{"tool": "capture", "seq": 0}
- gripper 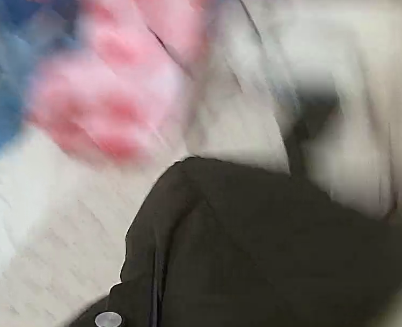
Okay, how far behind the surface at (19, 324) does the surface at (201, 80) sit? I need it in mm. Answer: 160 millimetres.
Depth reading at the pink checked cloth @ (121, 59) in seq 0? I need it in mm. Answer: 521 millimetres.
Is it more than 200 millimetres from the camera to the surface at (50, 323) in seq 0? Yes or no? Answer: Yes.
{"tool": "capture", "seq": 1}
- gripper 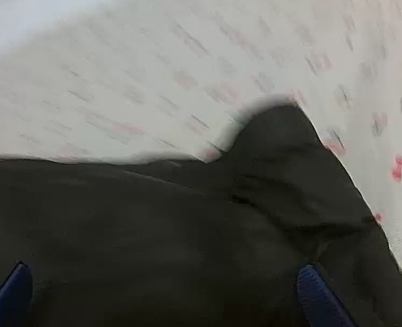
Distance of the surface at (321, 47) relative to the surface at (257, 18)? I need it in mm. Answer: 85 millimetres.
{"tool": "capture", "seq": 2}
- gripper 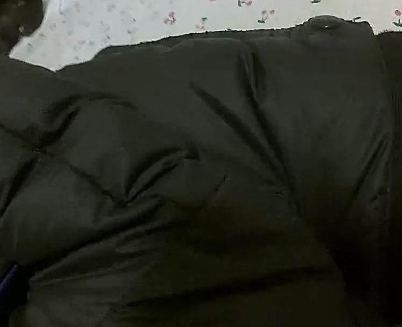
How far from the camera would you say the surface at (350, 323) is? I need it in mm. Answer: 74 millimetres.
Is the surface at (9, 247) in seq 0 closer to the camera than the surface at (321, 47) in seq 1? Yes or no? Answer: No.
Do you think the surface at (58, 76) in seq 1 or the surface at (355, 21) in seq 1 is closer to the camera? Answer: The surface at (355, 21) in seq 1.
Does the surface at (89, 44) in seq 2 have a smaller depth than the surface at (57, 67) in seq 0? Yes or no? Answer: Yes.
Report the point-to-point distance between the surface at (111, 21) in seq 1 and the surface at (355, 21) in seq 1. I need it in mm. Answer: 322 millimetres.
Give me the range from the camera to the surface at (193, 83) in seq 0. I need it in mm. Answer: 496 millimetres.
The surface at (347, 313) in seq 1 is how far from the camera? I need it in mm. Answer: 83 millimetres.
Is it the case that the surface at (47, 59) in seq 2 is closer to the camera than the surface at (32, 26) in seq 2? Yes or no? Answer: Yes.
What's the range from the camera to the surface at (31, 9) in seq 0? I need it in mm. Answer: 606 millimetres.
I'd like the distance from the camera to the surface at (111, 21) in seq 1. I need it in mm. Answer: 429 millimetres.
